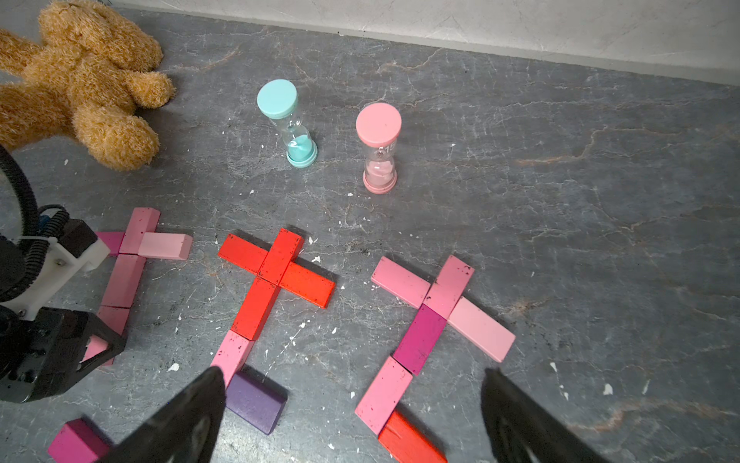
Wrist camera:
1. Does the light pink block at (391, 277) fit in 6cm of space side to side? True or false?
true
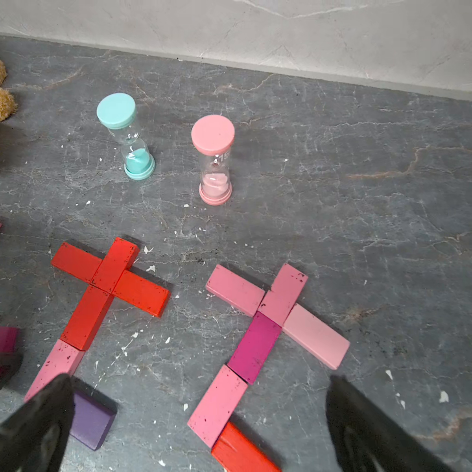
2. Does the red block at (84, 323) fit in 2cm of space side to side? True or false?
false
